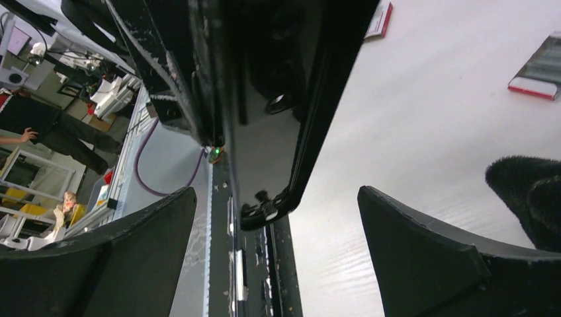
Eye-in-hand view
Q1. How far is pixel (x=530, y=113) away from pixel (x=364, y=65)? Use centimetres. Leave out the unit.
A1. 22.6

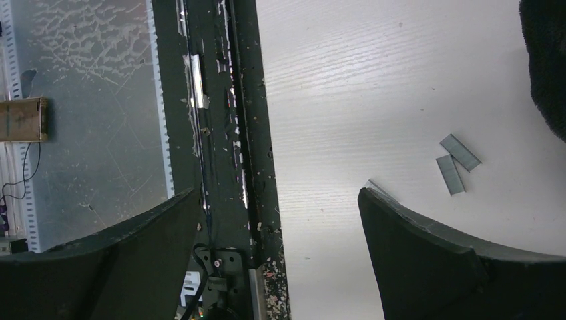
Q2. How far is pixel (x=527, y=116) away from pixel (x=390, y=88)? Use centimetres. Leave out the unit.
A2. 11.3

